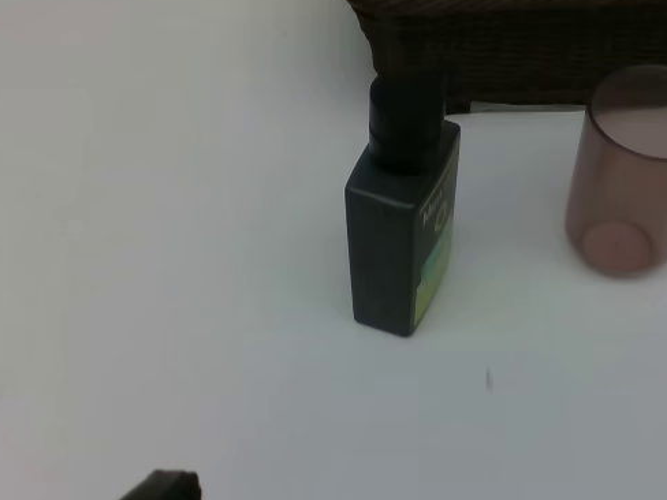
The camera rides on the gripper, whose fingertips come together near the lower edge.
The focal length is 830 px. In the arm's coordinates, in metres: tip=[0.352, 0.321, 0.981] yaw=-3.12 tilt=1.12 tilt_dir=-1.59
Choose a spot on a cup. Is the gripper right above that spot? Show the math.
Cup: pixel (647, 176)
Where the gripper would land: below the image
Error right in the image ≈ 0.110 m
Error up in the image ≈ 0.228 m
Image right, in the arm's axes = (cos(yaw), sin(yaw)) = (cos(-3.12), sin(-3.12)) = (-1.000, -0.022)
Image up, in the arm's axes = (-sin(yaw), cos(yaw)) = (0.022, -1.000)
Move = error right × image right + error up × image up = 0.110 × (-1.000, -0.022) + 0.228 × (0.022, -1.000) = (-0.105, -0.230) m
New position = tip + move = (0.352, 0.321) + (-0.105, -0.230) = (0.247, 0.091) m
Distance to move = √((-0.105)² + (-0.230)²) = 0.253 m
Lined up (within 0.02 m)? 0.253 ≥ 0.02, so no
